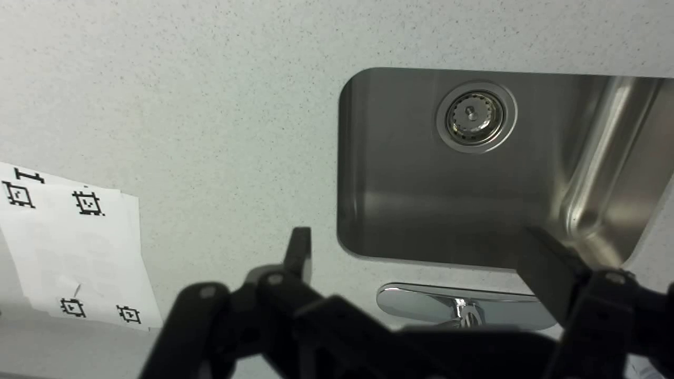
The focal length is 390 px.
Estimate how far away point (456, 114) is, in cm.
59.0
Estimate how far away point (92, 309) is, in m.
0.66
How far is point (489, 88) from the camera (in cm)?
55.9
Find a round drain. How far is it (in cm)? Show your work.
Position in the image: (476, 116)
Endpoints: (436, 117), (516, 117)
Span in pixels = 516 - 436 = 80 px
Real span ≈ 11.8 cm
Distance = focal length · real span / span in pixels = 390 · 11.8 / 80 = 57.5 cm
